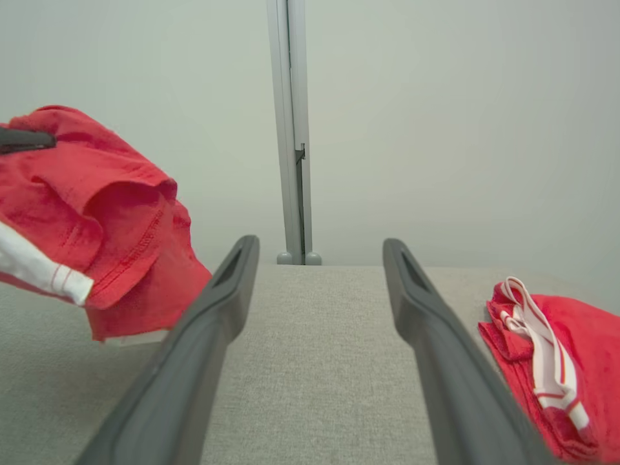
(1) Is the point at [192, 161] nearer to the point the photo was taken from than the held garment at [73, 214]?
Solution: no
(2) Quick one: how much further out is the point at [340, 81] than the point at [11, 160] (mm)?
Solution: approximately 418 mm
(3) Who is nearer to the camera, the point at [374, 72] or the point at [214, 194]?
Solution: the point at [374, 72]
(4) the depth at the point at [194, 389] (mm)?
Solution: approximately 62 mm
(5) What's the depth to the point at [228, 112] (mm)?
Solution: approximately 659 mm
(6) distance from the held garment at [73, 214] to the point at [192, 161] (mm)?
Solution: approximately 565 mm
